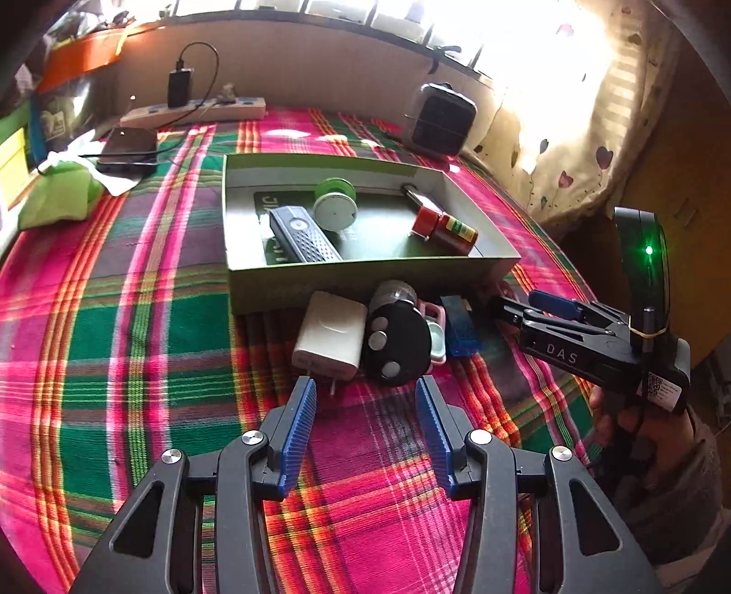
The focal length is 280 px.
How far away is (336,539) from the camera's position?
96 millimetres

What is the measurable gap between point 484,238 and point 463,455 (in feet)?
0.817

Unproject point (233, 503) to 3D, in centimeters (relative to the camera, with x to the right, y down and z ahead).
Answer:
(-3.1, 4.5, 4.9)

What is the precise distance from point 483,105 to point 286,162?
64.9 centimetres

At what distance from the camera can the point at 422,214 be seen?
0.236 metres

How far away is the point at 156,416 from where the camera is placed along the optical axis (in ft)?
0.338

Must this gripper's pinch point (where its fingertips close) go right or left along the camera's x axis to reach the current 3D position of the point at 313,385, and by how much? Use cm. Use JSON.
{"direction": "left", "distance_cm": 2.0}

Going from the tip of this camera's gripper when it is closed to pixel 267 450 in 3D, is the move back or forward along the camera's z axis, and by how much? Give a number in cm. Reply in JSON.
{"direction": "back", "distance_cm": 5.7}

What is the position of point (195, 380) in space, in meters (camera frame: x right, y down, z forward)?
(-0.086, 0.036, 0.122)

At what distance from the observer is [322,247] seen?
0.168 metres

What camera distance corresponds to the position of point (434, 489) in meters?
0.124

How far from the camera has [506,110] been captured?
52.0 centimetres

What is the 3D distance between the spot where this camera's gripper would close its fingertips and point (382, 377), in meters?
0.017

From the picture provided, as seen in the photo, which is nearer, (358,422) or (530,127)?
(358,422)

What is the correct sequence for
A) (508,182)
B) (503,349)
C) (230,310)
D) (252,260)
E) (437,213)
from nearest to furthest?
1. (230,310)
2. (252,260)
3. (503,349)
4. (437,213)
5. (508,182)

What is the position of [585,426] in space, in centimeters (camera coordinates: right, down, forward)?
(19.8, 10.4, 17.8)

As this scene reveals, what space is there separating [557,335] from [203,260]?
23.1cm

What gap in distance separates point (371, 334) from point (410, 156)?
0.375 m

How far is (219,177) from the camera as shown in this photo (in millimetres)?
228

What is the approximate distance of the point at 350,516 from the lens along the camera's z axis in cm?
10.5

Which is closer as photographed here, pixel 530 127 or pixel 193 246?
pixel 193 246

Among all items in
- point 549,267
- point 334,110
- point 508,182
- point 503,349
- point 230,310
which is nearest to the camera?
point 230,310

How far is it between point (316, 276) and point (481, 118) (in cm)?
71.5

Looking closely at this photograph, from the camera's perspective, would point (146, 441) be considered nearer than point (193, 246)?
Yes

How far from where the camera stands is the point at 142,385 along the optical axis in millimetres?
108

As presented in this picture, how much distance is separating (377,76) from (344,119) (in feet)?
0.501

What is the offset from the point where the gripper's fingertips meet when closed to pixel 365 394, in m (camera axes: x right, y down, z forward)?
(0.001, 0.010, 0.017)
